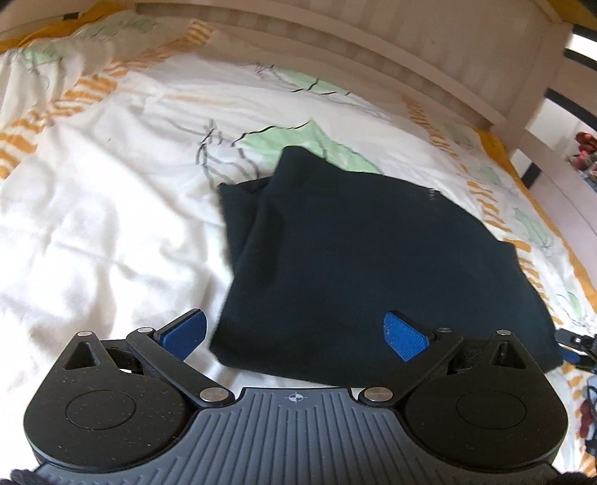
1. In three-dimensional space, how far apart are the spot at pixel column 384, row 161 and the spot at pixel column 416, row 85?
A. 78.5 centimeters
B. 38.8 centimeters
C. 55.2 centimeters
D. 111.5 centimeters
A.
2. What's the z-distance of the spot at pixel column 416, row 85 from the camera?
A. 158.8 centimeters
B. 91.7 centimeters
B.
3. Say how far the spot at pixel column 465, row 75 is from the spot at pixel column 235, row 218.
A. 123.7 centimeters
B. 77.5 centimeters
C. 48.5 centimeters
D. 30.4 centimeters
A.
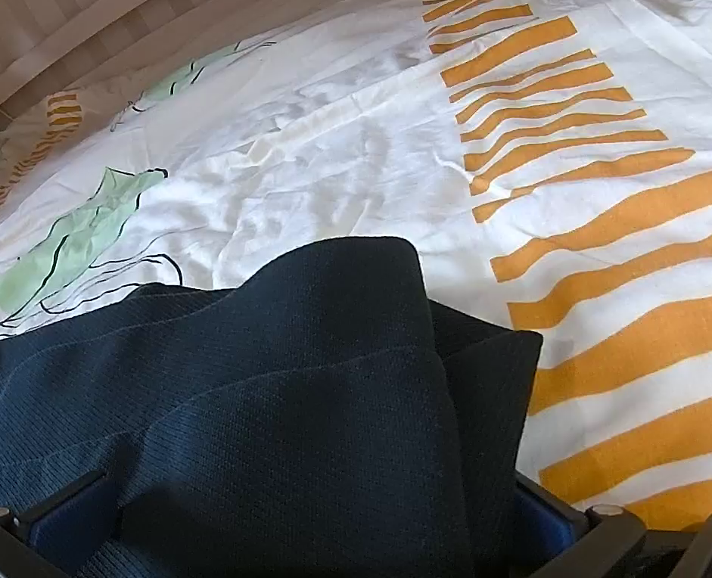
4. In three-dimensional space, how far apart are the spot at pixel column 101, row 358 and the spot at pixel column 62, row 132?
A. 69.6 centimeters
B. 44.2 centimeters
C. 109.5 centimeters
C.
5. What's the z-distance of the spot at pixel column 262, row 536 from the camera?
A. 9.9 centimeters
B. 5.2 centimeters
A.
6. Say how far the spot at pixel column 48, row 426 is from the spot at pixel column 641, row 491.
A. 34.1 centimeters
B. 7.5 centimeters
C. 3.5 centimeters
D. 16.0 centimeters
D.
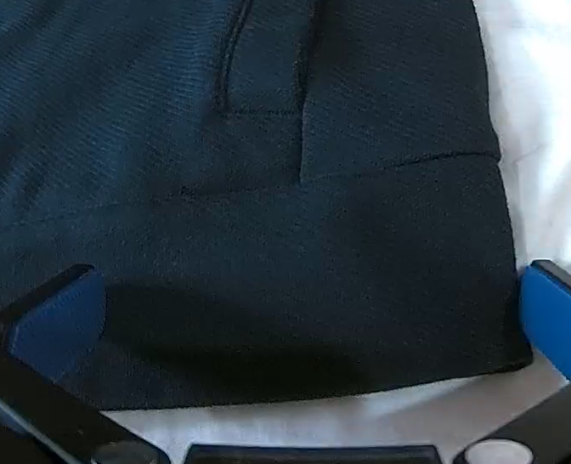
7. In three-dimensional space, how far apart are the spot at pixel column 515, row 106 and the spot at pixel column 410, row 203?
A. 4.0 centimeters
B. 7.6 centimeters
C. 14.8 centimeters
A.
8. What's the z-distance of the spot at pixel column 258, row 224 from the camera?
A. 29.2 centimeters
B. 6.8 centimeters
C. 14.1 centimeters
C.
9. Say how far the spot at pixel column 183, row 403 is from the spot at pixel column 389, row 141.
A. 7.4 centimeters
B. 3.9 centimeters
A.
